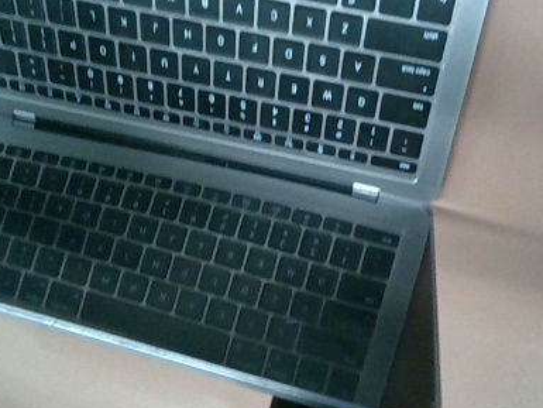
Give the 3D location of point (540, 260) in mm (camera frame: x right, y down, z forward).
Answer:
(163, 34, 313)

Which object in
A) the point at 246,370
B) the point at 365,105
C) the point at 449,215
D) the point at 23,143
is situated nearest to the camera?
the point at 246,370

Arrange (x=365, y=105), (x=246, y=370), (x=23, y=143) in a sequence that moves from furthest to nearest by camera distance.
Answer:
(x=23, y=143)
(x=365, y=105)
(x=246, y=370)

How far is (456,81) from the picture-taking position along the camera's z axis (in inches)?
10.71

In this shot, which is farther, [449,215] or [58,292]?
[449,215]

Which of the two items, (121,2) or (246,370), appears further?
(121,2)

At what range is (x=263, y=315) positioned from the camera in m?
0.240

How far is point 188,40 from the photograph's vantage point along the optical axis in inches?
12.03

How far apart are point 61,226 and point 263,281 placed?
107 millimetres

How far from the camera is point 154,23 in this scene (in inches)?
12.09

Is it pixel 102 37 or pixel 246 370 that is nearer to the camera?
pixel 246 370

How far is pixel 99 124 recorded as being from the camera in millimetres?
352

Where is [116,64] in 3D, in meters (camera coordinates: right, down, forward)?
(-0.088, -0.080, 0.327)

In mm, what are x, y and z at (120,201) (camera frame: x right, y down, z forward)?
(-80, -1, 306)

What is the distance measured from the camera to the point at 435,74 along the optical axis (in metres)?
0.274

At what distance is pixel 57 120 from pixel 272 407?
0.278m

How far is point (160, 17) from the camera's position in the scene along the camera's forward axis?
30.4 centimetres

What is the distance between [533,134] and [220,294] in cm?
18.4

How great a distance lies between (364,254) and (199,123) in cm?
12.8

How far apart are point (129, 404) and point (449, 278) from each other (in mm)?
310

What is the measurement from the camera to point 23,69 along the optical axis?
349mm

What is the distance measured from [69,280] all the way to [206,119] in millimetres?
122

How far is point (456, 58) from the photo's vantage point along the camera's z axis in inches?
10.49
